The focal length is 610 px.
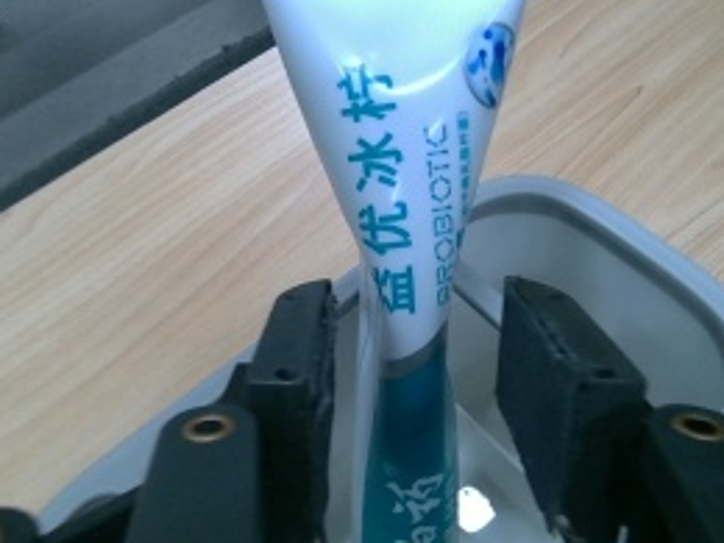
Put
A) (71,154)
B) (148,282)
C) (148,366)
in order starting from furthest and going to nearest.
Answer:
(71,154) → (148,282) → (148,366)

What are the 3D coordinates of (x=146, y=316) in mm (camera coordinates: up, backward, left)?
(-20, -274, 98)

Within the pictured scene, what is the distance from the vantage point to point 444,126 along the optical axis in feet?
0.253

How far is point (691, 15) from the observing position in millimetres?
349

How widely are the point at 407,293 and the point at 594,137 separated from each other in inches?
10.13

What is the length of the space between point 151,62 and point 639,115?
4.451 feet

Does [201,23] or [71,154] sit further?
[201,23]

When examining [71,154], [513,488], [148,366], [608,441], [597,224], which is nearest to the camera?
[608,441]

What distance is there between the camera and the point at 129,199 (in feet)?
1.040

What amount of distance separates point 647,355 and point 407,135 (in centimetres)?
9.9

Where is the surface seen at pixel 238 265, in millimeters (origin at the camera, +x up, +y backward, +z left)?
(2, -284, 58)

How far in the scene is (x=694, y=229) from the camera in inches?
10.49

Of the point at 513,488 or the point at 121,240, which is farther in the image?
the point at 121,240

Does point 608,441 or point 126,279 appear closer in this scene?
point 608,441

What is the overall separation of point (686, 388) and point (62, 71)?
1.620 meters

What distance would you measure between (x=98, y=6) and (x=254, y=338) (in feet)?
5.417

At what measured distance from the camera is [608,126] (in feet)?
1.007

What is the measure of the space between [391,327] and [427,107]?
2.9cm

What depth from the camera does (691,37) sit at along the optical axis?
0.337 meters

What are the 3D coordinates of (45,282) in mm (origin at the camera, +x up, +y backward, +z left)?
(-6, -292, 154)

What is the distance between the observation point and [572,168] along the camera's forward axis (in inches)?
11.58

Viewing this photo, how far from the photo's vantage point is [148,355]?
26.2 cm

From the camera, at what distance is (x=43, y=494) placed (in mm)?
231
